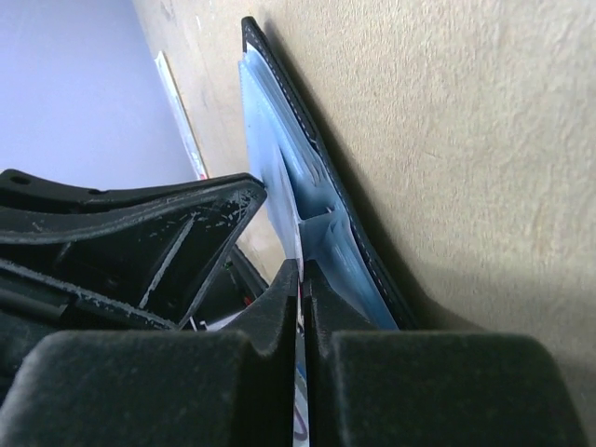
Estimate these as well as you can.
the spot at (471, 129) camera depth (centimetres) = 7.1
the spot at (33, 142) depth from viewpoint (centimetres) = 58.7
Distance (the spot at (77, 23), the spot at (471, 129)) (centimetres) = 69.7
distance from camera to the spot at (73, 221) (centimetres) = 15.5
the spot at (342, 191) distance from lens (centimetres) = 11.7
the spot at (73, 221) → the spot at (354, 283) length (centimetres) = 12.2
